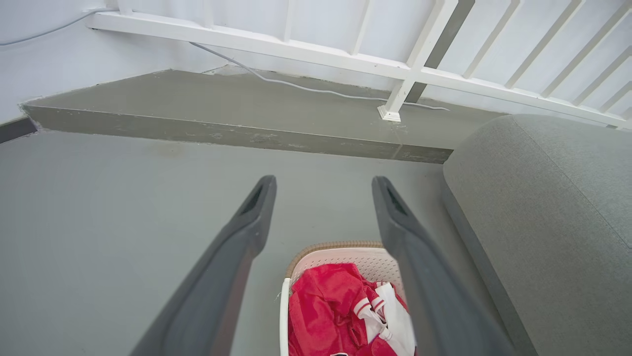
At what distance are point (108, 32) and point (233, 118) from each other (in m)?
0.360

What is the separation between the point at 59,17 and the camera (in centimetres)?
47.9

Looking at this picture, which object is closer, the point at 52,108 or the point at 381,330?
the point at 381,330

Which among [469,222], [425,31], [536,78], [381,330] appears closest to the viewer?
[381,330]

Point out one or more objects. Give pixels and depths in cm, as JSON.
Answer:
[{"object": "basket", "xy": [340, 260], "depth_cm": 43.1}]

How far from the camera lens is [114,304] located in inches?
15.65

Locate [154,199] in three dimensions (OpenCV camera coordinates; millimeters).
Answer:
(-359, 66, 537)

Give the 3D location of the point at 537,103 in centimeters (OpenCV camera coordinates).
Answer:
(80.2, -23.9, 83.2)

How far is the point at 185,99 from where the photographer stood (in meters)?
0.670

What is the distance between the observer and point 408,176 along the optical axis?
76.9 centimetres

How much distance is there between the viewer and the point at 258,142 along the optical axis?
687mm

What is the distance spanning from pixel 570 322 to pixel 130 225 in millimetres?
806

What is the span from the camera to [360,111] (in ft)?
2.705

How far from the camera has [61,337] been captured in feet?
1.151

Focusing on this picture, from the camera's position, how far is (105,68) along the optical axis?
61.8 cm

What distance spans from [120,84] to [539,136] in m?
1.018

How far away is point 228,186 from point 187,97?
29.4 cm

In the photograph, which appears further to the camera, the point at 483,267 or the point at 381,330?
the point at 483,267
